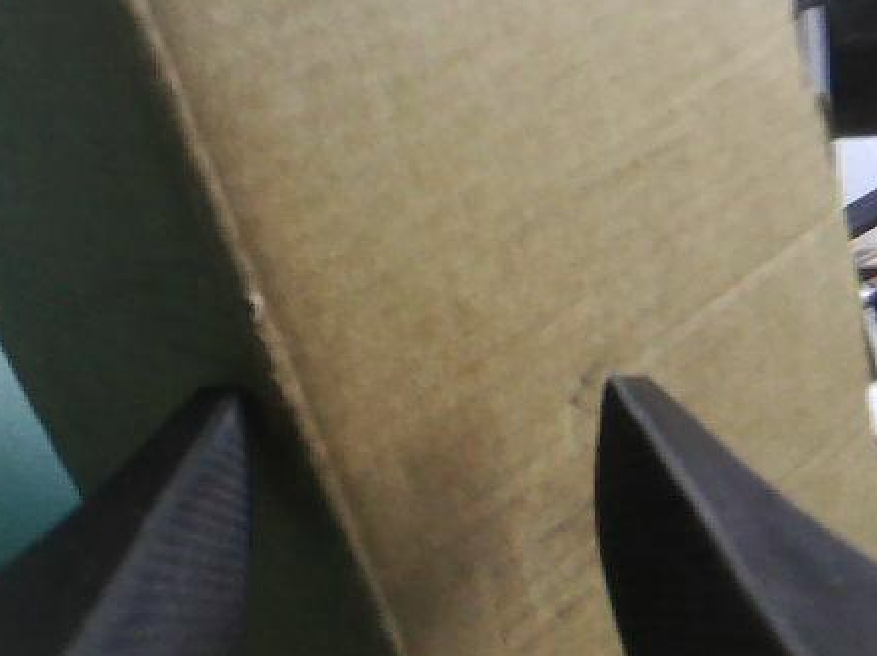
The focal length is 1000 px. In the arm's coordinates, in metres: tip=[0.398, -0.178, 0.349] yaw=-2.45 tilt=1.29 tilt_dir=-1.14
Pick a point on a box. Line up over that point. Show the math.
Box: pixel (487, 160)
Spot straight below the gripper: (422, 459)
Offset right in the image ≈ -0.008 m (as if seen from straight overhead; perspective puts the point's pixel right of the landing spot)
Offset up in the image ≈ 0.028 m
Image right, in the arm's axes = (cos(yaw), sin(yaw)) = (cos(-2.45), sin(-2.45)) = (-0.770, -0.638)
Image up, in the arm's axes = (-sin(yaw), cos(yaw)) = (0.638, -0.770)
Move = offset right · image right + offset up · image up = -0.008 · (-0.770, -0.638) + 0.028 · (0.638, -0.770) = (0.024, -0.016) m
Goal = tip + move = (0.398, -0.178) + (0.024, -0.016) = (0.422, -0.194) m
Length of the move = √(0.024² + (-0.016)²) = 0.029 m
Already lined up (within 0.02 m)? 0.029 ≥ 0.02, so no
